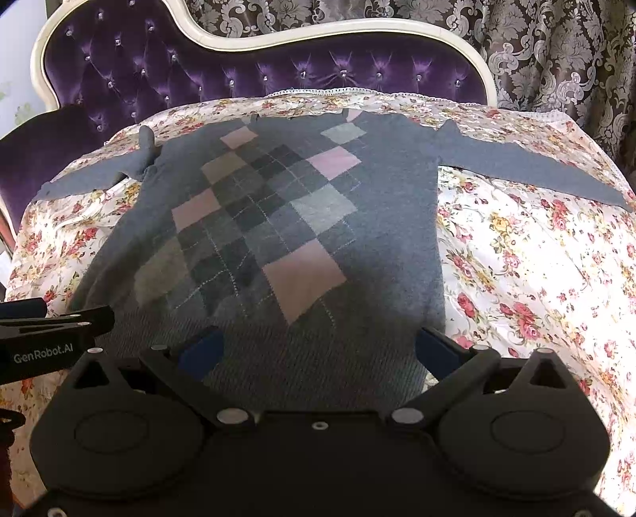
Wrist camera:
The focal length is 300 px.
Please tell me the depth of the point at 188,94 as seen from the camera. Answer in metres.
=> It's 0.648 m away.
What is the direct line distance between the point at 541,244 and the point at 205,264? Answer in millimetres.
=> 356 mm
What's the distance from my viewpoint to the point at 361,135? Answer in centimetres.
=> Looks like 42.3 cm.
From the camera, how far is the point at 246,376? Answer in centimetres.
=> The camera is 15.0 cm from the point at 246,376.
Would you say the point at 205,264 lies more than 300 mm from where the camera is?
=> No.
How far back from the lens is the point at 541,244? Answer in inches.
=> Somewhere near 11.1 in.
